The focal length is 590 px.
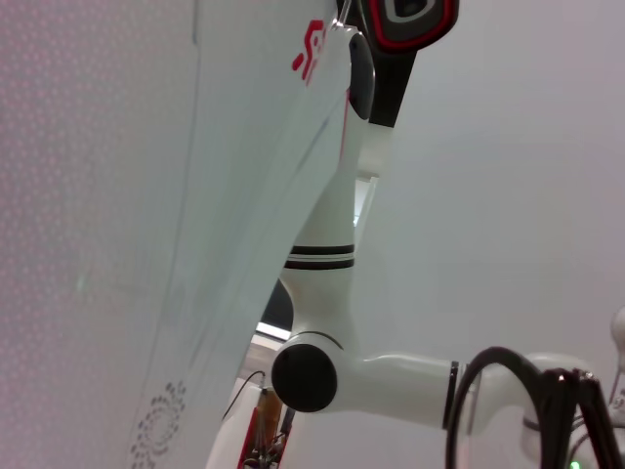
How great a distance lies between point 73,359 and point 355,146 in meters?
0.35

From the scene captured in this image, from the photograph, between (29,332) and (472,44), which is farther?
(472,44)

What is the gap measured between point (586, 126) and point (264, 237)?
61.8 cm

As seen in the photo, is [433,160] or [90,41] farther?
[433,160]

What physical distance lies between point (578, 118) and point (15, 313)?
0.77 metres

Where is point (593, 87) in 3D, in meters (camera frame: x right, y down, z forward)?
(0.360, -0.197, 0.784)

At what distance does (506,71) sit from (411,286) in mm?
326

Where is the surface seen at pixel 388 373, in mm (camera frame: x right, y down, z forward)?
(59, 117, 505)

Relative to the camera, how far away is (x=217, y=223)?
25.1 centimetres

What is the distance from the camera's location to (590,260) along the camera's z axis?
0.75m

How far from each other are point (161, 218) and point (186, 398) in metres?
0.10

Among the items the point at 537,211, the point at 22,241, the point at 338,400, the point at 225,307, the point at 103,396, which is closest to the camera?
the point at 22,241

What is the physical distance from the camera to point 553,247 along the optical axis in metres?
0.77

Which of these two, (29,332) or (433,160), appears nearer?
(29,332)

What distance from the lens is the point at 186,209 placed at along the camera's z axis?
22.4 centimetres

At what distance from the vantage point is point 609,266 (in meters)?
0.74

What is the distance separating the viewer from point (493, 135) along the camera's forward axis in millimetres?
817

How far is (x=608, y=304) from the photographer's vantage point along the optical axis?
29.01 inches

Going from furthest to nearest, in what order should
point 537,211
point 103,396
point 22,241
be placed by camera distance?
point 537,211 > point 103,396 > point 22,241

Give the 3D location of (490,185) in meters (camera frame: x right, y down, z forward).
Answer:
(0.233, -0.071, 0.807)

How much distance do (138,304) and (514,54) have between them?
752 mm

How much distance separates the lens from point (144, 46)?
17.9 cm

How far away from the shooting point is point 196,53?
20.2cm
